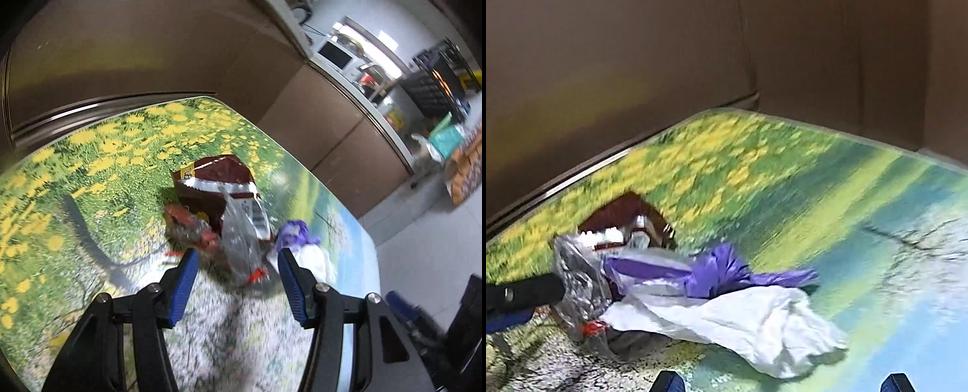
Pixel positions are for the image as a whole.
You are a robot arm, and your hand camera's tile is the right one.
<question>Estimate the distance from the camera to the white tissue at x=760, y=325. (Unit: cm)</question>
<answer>20.9</answer>
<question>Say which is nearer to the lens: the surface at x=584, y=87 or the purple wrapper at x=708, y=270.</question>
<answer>purple wrapper at x=708, y=270</answer>
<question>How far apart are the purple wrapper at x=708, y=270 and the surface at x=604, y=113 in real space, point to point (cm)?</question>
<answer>40.2</answer>
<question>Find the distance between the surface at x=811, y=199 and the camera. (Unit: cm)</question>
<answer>33.8</answer>
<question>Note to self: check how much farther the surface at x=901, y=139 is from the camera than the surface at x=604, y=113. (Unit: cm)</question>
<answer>48.0</answer>
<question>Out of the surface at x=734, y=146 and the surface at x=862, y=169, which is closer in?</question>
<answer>surface at x=862, y=169</answer>
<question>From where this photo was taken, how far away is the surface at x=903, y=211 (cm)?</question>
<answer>30.1</answer>
